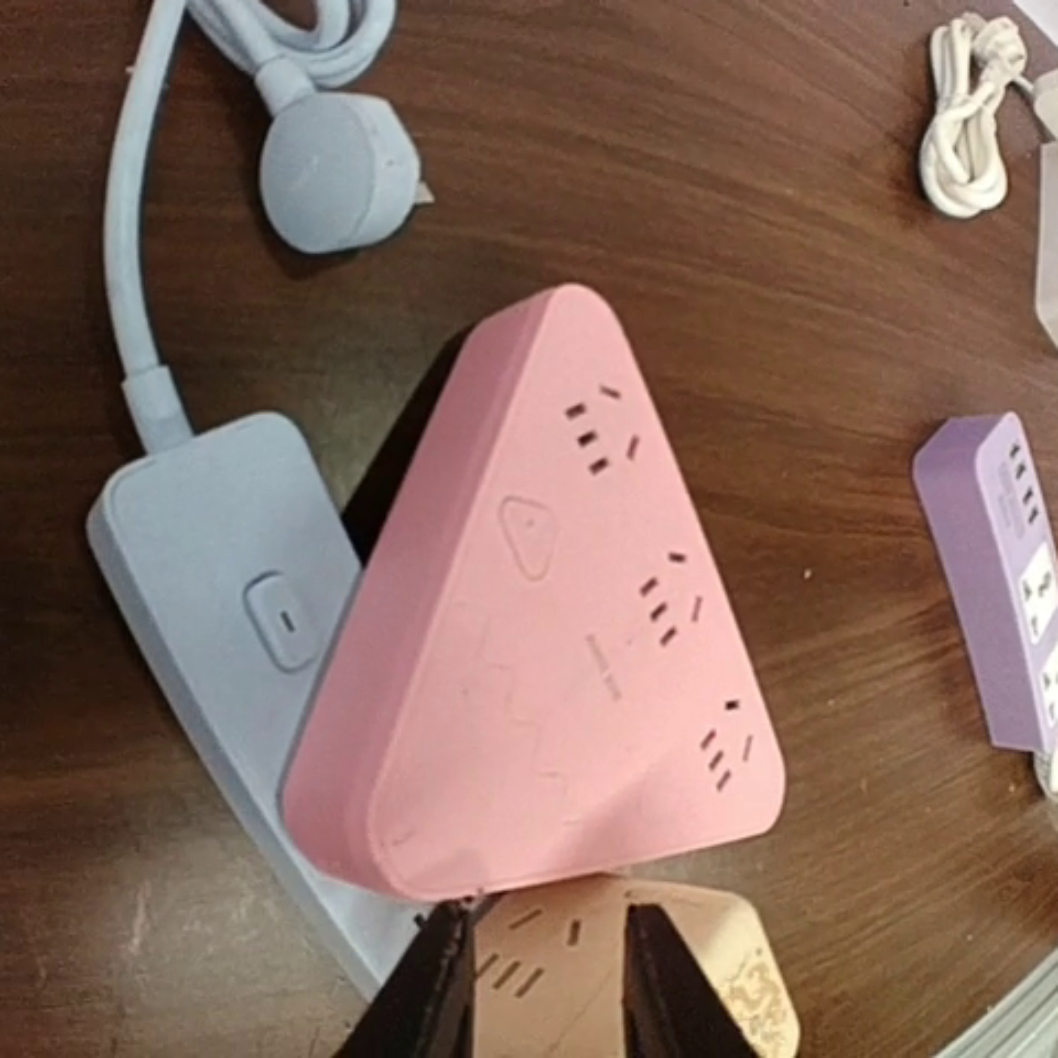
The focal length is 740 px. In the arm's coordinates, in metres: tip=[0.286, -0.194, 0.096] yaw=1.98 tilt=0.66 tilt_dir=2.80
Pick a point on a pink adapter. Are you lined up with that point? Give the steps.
Pink adapter: at (538, 710)
Spot straight below the gripper: (475, 871)
Error right in the picture ≈ 0.017 m
Error up in the picture ≈ 0.026 m
Picture right, in the arm's axes = (cos(yaw), sin(yaw)) = (cos(1.98), sin(1.98)) = (-0.398, 0.917)
Picture up, in the arm's axes = (-sin(yaw), cos(yaw)) = (-0.917, -0.398)
Move = error right × picture right + error up × picture up = 0.017 × (-0.398, 0.917) + 0.026 × (-0.917, -0.398) = (-0.031, 0.005) m
Goal = tip + move = (0.286, -0.194) + (-0.031, 0.005) = (0.255, -0.189) m
Length of the move = √((-0.031)² + 0.005²) = 0.031 m
Lined up (within 0.02 m)? 0.031 ≥ 0.02, so no
